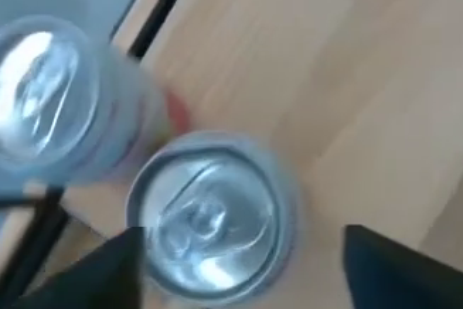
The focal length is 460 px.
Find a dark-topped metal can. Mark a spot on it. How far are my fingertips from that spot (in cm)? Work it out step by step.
Where the fingertips would meet: pixel (249, 249), depth ~ 11.0 cm
Dark-topped metal can: pixel (72, 115), depth ~ 15.9 cm
Ahead = object depth - fingertip depth = 15.9 - 11.0 = 4.9 cm
Right of the fingertips ~ -5.7 cm
Down from the fingertips ~ -3.8 cm
Distance = sqrt(ahead**2 + right**2 + down**2) = sqrt(4.9**2 + (-5.7)**2 + (-3.8)**2) = 8.4 cm
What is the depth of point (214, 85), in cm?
27.4
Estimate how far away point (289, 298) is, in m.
0.259
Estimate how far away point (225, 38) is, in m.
0.275
